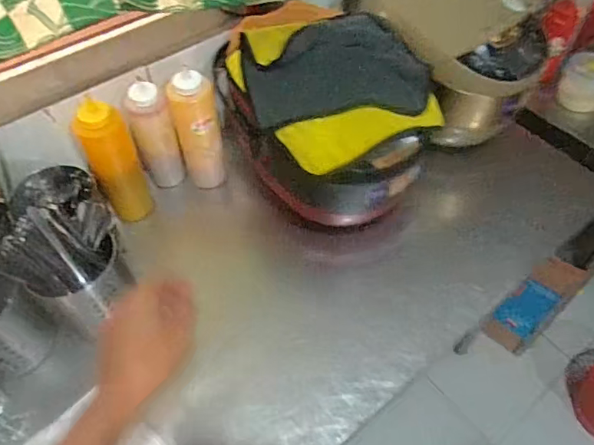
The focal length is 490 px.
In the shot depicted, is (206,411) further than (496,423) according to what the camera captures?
No

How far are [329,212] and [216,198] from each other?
0.227 meters

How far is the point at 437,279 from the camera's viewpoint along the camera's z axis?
4.764 ft

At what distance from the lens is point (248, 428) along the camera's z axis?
0.658 metres

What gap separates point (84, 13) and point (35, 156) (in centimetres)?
23.6

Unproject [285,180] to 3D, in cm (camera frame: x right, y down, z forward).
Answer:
(-1.9, -7.2, 84.4)

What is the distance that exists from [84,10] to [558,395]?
1553mm

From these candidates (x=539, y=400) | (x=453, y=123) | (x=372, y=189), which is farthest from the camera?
(x=539, y=400)

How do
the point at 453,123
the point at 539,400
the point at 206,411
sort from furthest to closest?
1. the point at 539,400
2. the point at 453,123
3. the point at 206,411

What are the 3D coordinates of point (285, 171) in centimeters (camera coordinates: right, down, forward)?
(-2.0, -8.7, 83.9)

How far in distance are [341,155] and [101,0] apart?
0.460 metres

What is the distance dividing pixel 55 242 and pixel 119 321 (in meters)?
0.284

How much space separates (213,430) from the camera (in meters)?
0.649

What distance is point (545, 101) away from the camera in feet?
3.392

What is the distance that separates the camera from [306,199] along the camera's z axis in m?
0.853

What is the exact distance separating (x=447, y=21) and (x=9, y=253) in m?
0.728

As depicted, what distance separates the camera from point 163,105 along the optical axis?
77.4 centimetres

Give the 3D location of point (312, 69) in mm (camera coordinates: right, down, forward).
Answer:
(23, -221, 706)

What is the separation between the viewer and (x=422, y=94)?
685 millimetres

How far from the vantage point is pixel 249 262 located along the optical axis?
3.301ft

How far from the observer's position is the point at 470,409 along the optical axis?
150.5 cm

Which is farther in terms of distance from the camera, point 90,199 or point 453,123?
point 453,123

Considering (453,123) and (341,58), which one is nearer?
(341,58)
